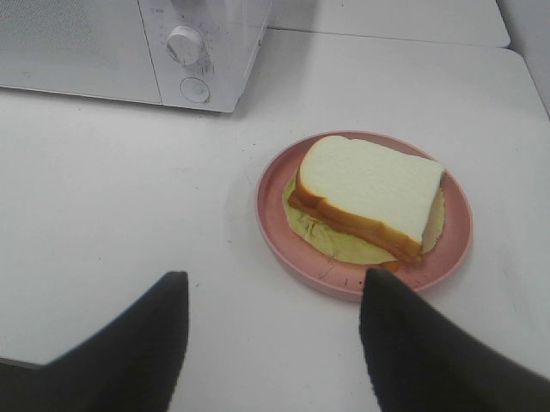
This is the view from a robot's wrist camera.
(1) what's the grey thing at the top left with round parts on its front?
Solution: it looks like a grey metal box or appliance with a round knob on it.
(2) Depth of the surface at (126, 56) from the viewer? Reply in plain English.
Solution: It's about 49.4cm away.
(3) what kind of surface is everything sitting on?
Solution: a plain white tabletop
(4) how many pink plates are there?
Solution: just one
